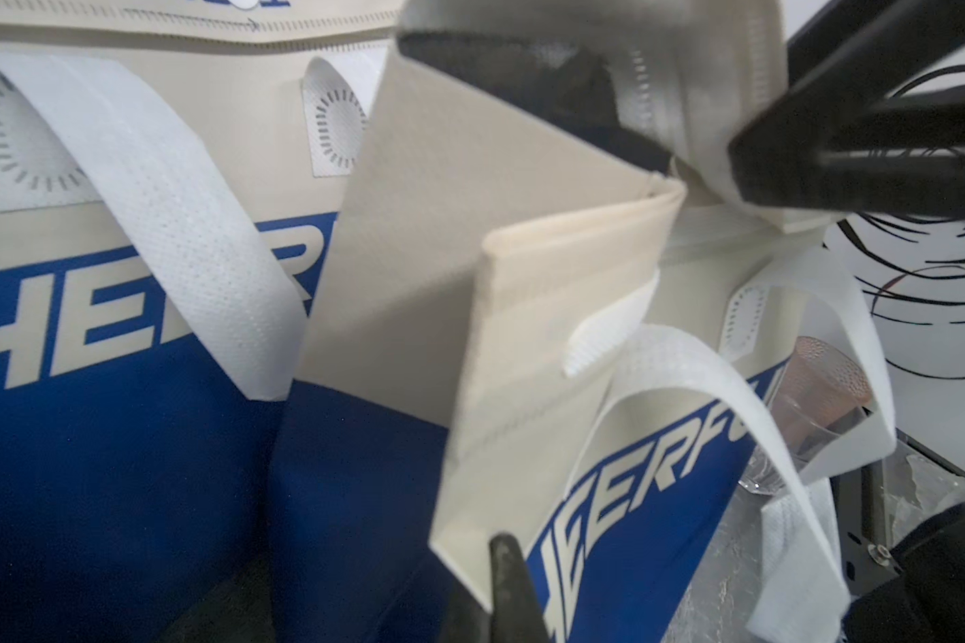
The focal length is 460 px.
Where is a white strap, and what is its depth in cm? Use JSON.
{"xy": [126, 137], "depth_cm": 9.9}
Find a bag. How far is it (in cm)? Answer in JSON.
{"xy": [81, 41], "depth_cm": 11.0}
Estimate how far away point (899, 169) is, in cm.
8.4
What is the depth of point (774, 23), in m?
0.077
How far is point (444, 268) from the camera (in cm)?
7.9
